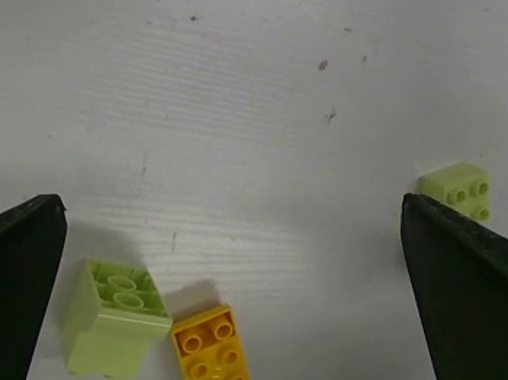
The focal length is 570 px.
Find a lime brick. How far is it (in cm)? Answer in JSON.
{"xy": [116, 314], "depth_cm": 22.4}
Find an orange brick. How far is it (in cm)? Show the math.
Position in the image: (214, 366)
Edges: (181, 376), (244, 358)
Span in the image = sqrt((244 - 181)**2 + (376 - 358)**2) = 66 px
True span ~ 3.2 cm
Distance = focal length * true span / span in the image = 570 * 3.2 / 66 = 27.6 cm
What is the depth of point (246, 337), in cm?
30.3
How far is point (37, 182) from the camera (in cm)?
24.4
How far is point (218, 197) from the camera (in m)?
0.278
